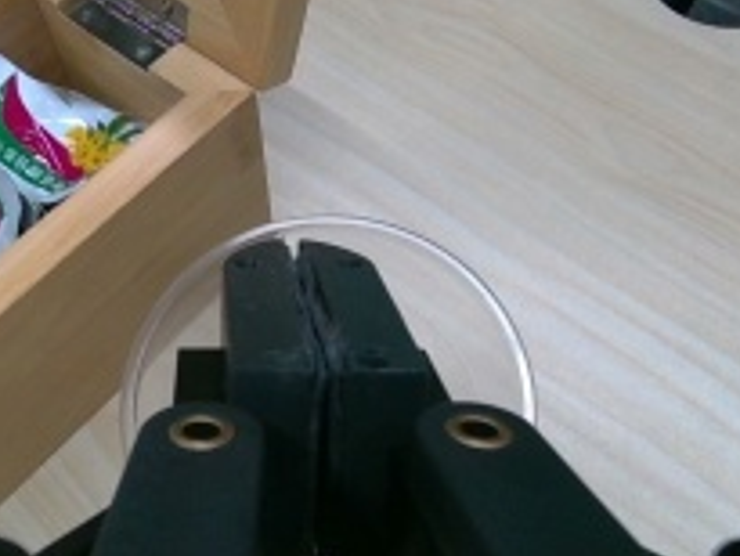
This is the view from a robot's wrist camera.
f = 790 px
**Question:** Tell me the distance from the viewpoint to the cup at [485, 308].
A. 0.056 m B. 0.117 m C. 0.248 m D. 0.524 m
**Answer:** C

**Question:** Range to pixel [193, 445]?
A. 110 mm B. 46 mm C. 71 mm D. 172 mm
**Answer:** C

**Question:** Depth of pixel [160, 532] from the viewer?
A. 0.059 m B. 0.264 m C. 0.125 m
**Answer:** A

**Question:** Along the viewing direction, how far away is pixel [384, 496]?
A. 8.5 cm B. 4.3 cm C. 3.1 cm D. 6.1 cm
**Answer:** A

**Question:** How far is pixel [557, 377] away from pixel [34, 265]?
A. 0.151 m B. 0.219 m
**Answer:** A

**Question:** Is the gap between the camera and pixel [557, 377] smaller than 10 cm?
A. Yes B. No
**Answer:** B

